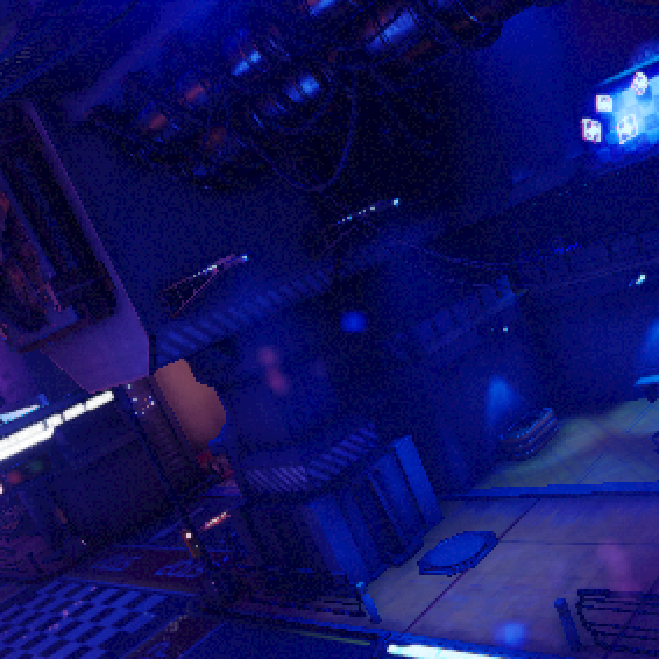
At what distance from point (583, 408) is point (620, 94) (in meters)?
11.5

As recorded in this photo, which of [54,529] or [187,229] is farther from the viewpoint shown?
[54,529]

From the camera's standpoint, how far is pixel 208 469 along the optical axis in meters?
39.0

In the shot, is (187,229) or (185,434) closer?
(187,229)

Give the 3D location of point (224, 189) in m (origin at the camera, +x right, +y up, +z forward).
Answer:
(-2.25, 2.98, 18.12)

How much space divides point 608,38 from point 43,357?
2653cm

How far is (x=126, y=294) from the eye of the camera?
52.7 feet

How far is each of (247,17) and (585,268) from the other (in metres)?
14.3

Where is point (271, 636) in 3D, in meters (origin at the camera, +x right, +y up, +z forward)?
(-1.50, -8.02, 18.59)

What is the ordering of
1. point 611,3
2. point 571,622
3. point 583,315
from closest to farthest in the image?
point 611,3 → point 571,622 → point 583,315

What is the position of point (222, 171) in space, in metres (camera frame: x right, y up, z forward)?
(-2.15, 3.18, 17.06)

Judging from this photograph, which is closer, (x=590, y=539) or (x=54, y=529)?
(x=590, y=539)

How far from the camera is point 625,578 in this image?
14.0 metres

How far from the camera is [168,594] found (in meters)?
24.8

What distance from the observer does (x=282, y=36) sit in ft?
40.3

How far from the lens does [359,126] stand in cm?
2249

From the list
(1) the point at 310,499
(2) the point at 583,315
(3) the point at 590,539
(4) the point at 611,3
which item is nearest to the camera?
(4) the point at 611,3

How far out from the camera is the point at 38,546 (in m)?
39.1

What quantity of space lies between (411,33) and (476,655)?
1111 centimetres

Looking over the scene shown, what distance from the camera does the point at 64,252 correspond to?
1601cm

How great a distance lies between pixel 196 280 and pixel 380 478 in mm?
7513

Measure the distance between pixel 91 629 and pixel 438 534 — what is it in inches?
495

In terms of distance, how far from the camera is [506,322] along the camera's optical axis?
2449 cm
